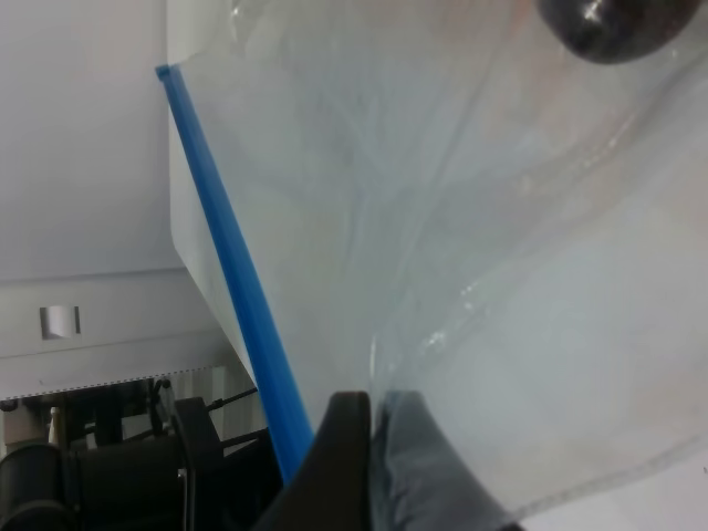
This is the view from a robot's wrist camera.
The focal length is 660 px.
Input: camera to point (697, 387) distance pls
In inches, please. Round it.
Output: Close to 8 inches.
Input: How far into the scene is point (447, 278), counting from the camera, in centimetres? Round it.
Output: Approximately 31 centimetres.
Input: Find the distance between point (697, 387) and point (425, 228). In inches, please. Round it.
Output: About 6 inches apart.
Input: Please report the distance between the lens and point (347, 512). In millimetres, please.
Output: Estimated at 80 millimetres.
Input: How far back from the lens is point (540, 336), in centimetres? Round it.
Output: That's 26 centimetres.
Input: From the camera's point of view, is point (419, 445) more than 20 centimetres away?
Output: No
